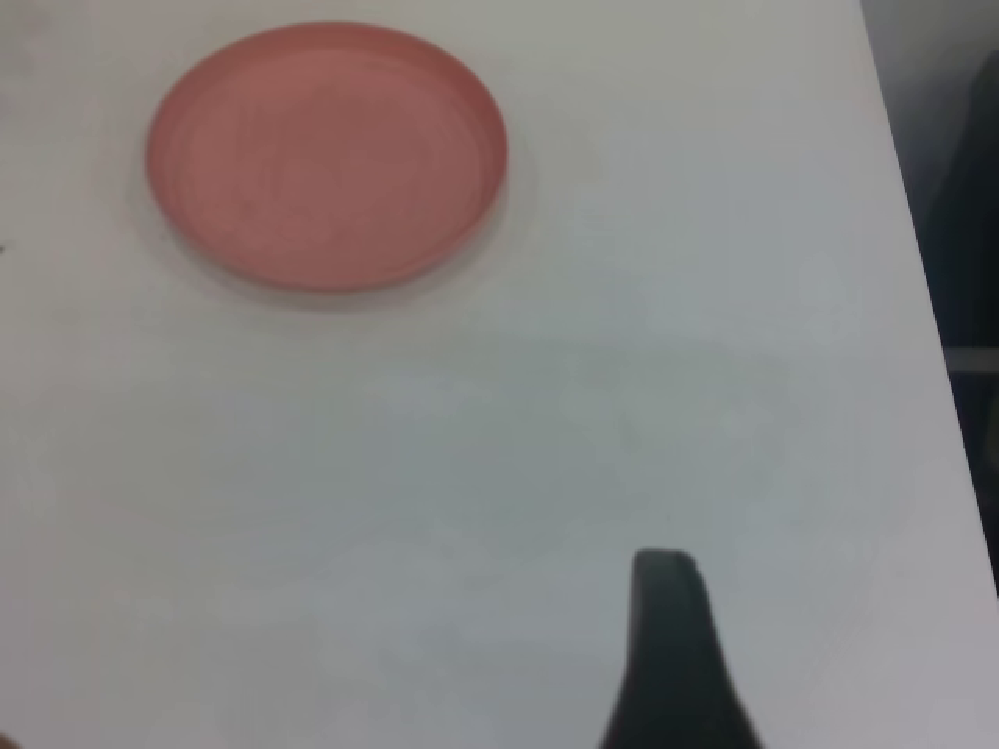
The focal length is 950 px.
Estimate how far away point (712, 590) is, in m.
0.442
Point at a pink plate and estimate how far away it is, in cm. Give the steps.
Position in the image: (328, 156)
Edge pixels: (147, 156), (506, 156)
Size in the image = 506 - 147 = 359 px
True size: about 20.6 cm
Distance from the camera = focal length * true size / size in the image = 950 * 20.6 / 359 = 54.5 cm
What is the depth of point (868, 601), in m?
0.444
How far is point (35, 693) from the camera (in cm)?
40.2
